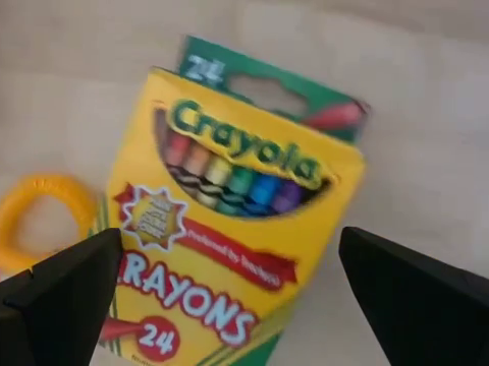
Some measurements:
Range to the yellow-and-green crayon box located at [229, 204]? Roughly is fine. 10 cm.
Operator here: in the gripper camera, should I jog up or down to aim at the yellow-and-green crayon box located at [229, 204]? Up.
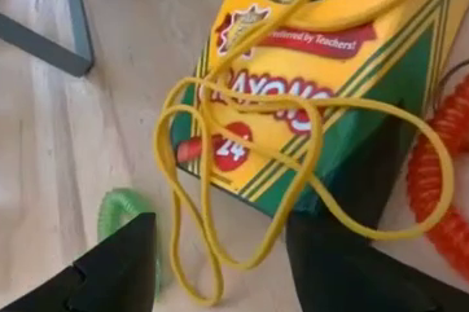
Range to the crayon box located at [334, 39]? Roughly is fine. 12 cm.
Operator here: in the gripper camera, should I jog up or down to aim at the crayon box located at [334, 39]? Up.
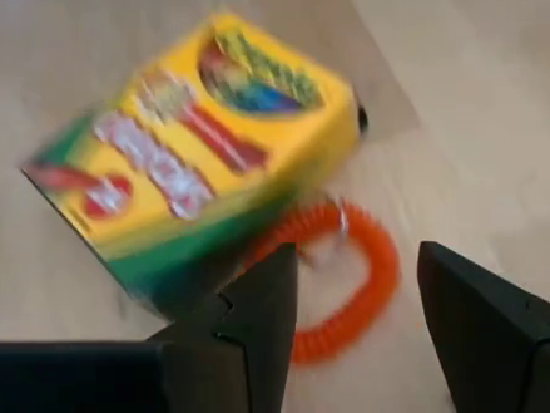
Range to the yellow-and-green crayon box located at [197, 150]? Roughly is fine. 14 cm.
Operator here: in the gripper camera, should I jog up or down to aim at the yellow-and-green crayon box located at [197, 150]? Up.
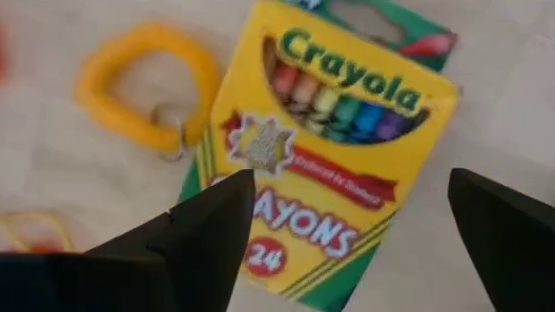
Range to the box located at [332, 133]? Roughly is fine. 12 cm.
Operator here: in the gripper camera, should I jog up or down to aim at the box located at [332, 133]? Up.
